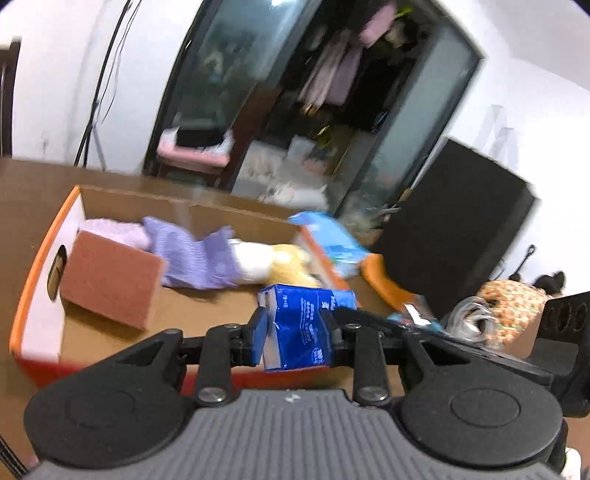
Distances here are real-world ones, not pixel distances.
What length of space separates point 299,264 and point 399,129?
7.263 ft

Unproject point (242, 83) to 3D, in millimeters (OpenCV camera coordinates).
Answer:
(-344, -1089, 1589)

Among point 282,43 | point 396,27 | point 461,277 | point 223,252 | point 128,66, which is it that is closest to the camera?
point 223,252

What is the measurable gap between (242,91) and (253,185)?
97.6cm

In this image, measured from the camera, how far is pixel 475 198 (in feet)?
1.38

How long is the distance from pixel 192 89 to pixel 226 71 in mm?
246

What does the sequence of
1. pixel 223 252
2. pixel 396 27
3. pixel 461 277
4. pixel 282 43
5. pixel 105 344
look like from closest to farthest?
pixel 105 344
pixel 223 252
pixel 461 277
pixel 282 43
pixel 396 27

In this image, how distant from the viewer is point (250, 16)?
1.26 metres

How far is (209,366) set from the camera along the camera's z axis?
0.246 ft

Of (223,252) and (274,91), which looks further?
(274,91)

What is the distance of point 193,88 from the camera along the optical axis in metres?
1.48

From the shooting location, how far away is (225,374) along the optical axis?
71 mm

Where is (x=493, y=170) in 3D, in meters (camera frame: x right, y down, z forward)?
(0.358, -0.138, 0.386)

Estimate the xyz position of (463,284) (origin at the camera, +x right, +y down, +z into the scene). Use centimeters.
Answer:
(30.0, 6.6, 41.9)

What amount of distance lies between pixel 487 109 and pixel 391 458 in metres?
3.08

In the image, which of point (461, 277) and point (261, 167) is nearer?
point (461, 277)

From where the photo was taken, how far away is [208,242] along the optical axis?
13.74 inches

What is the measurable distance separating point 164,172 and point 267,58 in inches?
39.98

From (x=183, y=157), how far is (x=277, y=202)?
1038 millimetres

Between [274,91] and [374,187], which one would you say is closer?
[274,91]

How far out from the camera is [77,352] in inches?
6.91

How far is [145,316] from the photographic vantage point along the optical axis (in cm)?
21.9

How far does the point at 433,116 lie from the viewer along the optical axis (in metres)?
2.11
